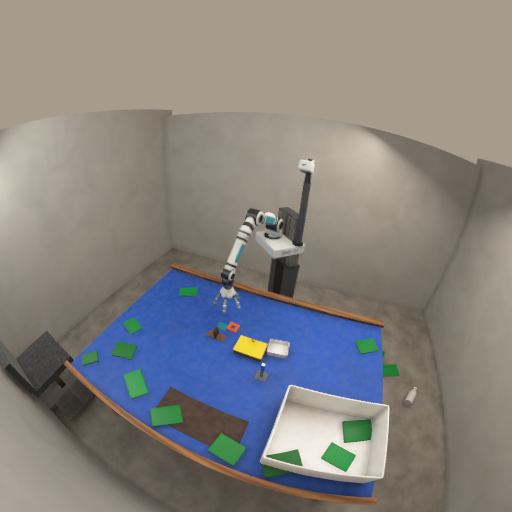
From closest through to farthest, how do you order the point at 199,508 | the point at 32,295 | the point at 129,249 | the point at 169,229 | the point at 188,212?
1. the point at 199,508
2. the point at 32,295
3. the point at 129,249
4. the point at 188,212
5. the point at 169,229

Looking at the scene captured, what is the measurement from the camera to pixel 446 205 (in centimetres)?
203.5

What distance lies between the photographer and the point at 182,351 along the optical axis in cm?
133.1

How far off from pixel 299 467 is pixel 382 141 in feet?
9.155

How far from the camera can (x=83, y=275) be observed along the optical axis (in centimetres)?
219.3

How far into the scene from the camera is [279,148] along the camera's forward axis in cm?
249.7

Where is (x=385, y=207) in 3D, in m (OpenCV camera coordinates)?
(1.513, -0.567, 2.368)

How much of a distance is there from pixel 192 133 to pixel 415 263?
11.253 feet

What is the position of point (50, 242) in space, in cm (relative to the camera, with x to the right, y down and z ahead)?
(-208.7, -13.7, 168.9)

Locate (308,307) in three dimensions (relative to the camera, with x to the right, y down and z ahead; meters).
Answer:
(0.406, 0.399, 1.727)

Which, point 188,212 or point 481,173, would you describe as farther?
point 188,212

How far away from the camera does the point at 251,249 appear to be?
3309mm

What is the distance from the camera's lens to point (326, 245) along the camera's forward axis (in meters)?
2.873

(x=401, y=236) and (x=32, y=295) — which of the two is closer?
(x=32, y=295)

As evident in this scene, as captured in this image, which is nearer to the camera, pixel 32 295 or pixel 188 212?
pixel 32 295

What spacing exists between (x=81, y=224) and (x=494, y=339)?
424.7 centimetres

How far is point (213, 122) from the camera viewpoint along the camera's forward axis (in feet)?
8.488

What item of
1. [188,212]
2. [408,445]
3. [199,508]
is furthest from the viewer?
[188,212]

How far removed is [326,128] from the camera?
7.217 feet

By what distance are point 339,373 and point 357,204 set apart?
6.360ft

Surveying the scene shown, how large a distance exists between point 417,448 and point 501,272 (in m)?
1.763

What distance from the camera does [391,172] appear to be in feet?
7.079

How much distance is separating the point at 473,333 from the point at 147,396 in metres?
2.797
